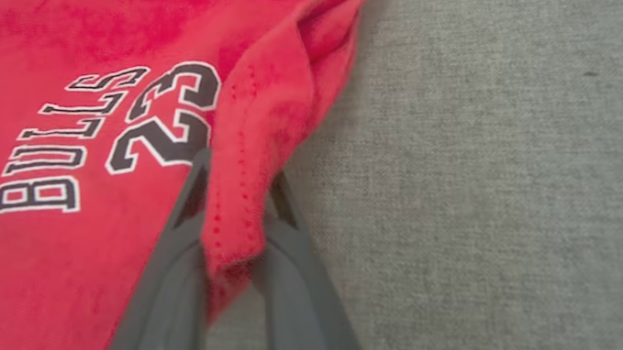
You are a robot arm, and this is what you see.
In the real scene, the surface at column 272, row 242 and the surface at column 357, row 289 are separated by 4.8 cm, point to point.
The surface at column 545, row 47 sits 13.4 cm from the camera.
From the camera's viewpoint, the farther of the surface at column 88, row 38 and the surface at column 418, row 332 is the surface at column 88, row 38.
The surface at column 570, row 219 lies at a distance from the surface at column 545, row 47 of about 5.1 cm.
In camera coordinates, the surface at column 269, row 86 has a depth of 9.8 cm.
